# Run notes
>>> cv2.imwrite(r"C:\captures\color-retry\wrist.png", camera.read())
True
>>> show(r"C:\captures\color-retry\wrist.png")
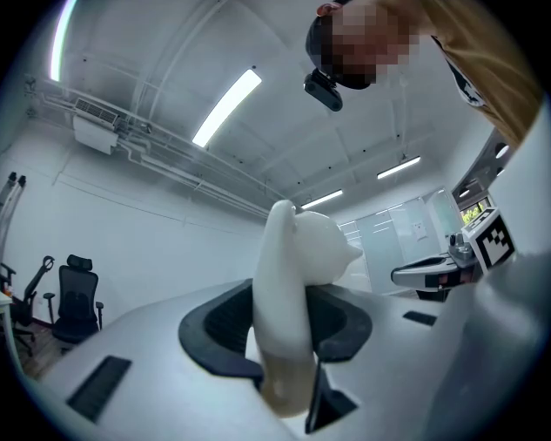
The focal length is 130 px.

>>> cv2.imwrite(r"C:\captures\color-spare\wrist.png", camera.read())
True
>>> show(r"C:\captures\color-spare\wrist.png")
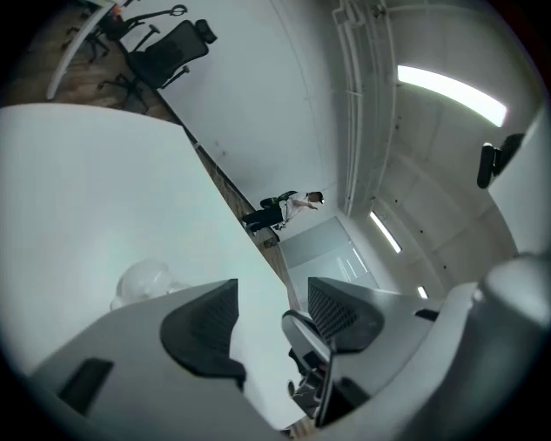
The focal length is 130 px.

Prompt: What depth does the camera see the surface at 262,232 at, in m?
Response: 3.44

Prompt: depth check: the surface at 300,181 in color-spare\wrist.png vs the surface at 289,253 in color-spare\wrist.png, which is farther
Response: surface at 289,253 in color-spare\wrist.png

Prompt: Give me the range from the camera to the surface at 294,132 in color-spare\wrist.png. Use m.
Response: 2.20

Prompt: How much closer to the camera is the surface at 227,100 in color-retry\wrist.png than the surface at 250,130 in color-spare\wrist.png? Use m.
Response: 0.93

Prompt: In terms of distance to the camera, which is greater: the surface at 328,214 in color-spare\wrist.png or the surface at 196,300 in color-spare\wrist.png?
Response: surface at 328,214 in color-spare\wrist.png

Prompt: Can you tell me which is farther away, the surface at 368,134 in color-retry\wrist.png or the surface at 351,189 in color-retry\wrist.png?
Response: surface at 351,189 in color-retry\wrist.png

